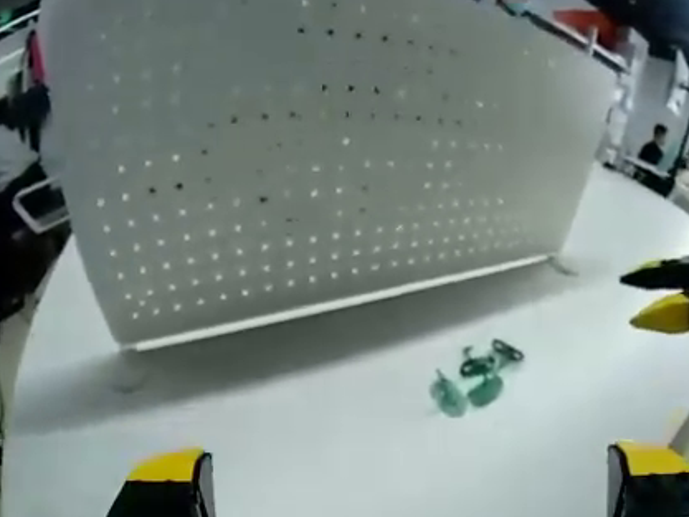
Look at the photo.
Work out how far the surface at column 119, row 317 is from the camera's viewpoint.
32.1 centimetres.
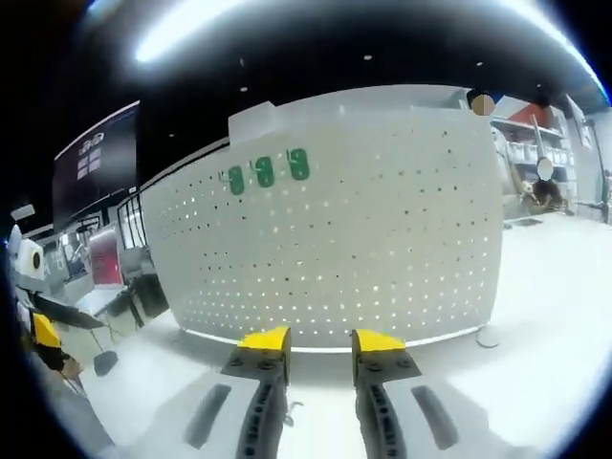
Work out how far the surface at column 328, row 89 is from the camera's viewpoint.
238.2 centimetres.
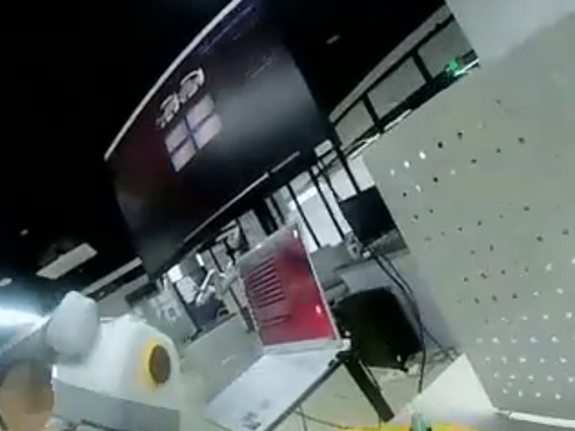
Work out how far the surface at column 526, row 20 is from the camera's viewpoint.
207.4 centimetres.
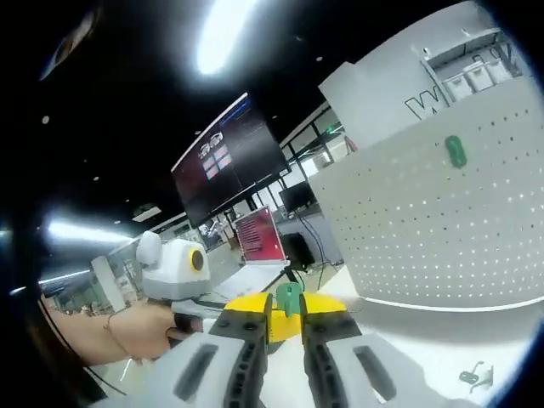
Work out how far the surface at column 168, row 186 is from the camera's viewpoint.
394.6 centimetres.
